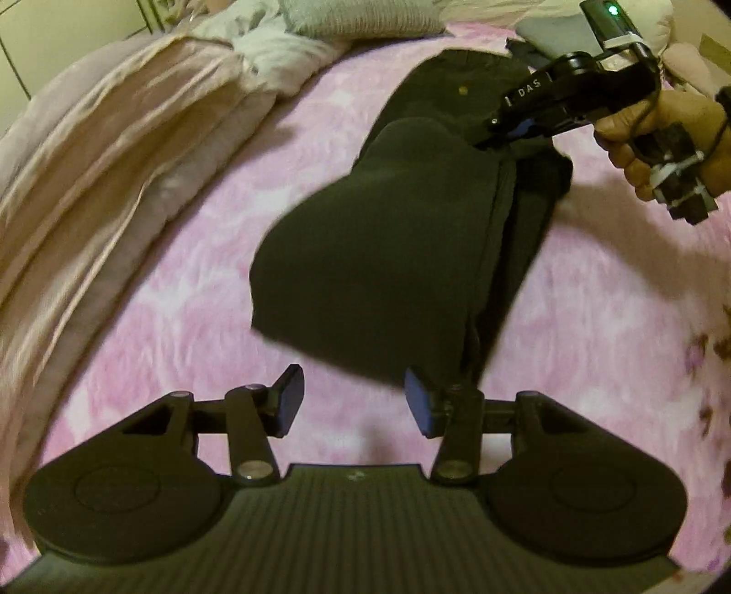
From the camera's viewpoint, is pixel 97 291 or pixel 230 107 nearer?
pixel 97 291

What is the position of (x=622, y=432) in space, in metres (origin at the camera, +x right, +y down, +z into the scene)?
(0.206, 0.105, 0.192)

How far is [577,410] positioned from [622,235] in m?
0.20

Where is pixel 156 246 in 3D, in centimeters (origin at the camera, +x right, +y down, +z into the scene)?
(-27.1, -7.0, 39.3)

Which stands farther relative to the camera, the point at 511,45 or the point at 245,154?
the point at 511,45

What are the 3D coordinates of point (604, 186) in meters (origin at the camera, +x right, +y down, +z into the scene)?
(0.296, -0.137, 0.317)

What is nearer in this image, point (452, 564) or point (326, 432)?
point (452, 564)

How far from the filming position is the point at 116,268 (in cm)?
33.0

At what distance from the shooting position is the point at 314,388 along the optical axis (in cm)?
26.6

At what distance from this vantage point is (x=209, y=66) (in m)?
0.33

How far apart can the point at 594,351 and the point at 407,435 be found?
0.17 m

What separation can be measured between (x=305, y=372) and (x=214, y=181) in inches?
13.15

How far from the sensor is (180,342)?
0.32m

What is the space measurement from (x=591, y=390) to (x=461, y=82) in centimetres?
46.7

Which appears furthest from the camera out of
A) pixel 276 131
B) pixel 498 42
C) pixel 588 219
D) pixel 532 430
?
pixel 498 42

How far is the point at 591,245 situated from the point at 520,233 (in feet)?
0.27

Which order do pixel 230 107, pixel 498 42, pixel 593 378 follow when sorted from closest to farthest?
pixel 593 378
pixel 230 107
pixel 498 42

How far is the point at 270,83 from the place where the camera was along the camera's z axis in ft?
1.48

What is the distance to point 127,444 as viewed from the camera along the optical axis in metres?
0.06

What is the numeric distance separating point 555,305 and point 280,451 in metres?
0.26

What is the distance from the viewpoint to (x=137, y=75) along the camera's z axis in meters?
0.26

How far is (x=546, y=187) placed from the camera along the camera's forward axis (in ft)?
1.00

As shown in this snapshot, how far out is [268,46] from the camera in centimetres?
47.7
